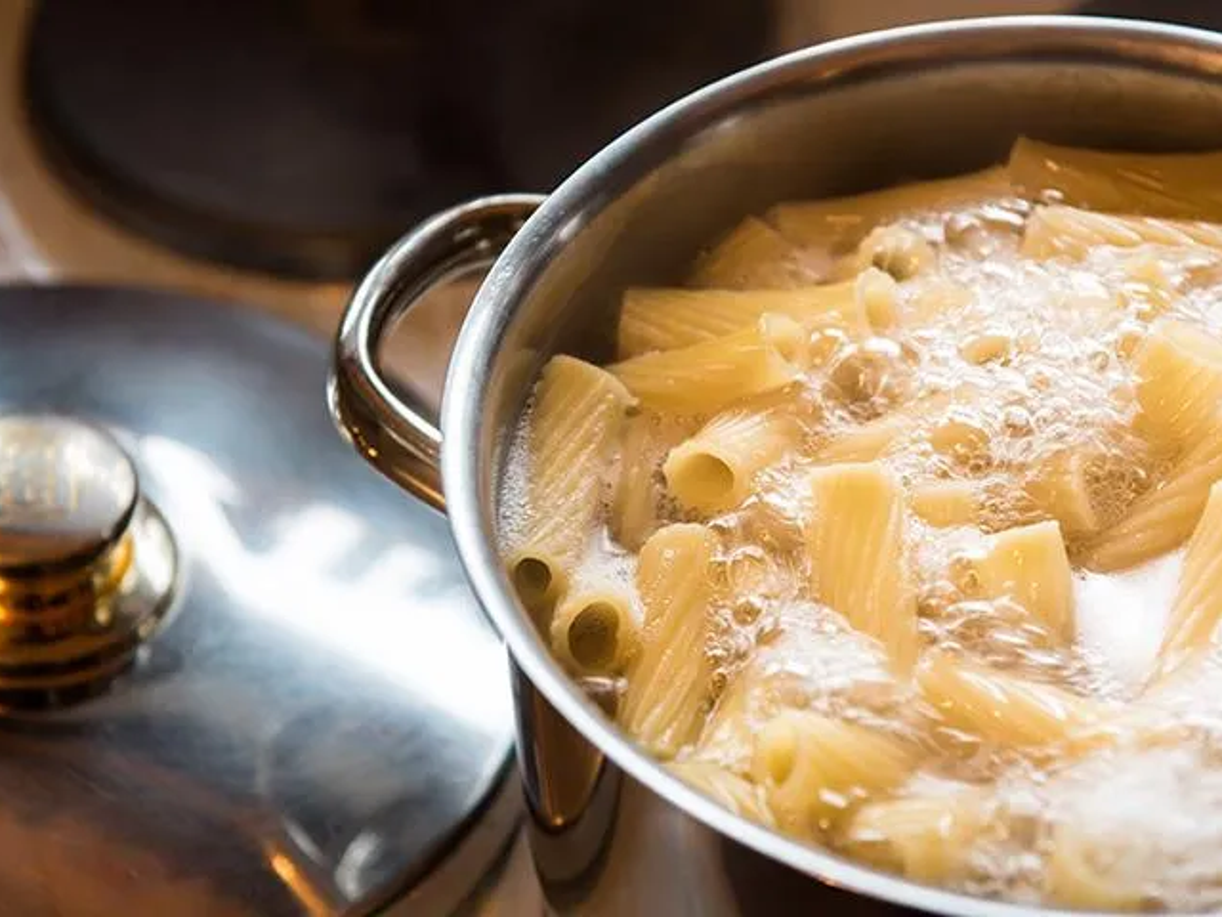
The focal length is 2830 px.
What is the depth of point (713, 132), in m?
0.49
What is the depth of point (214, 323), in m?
0.65
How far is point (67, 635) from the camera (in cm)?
55.6
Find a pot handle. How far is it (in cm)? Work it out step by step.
Location: (390, 302)
Edges: (367, 459), (474, 199)
Size in the image = √((474 - 367)² + (459 - 199)²) = 281 px
Real size ≈ 4.6 cm
Distance = focal length × real size / size in the image = 2830 × 4.6 / 281 = 46.3 cm
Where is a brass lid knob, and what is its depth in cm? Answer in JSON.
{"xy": [25, 493], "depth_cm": 53.9}
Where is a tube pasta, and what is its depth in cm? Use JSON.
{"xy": [1137, 234], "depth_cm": 49.9}
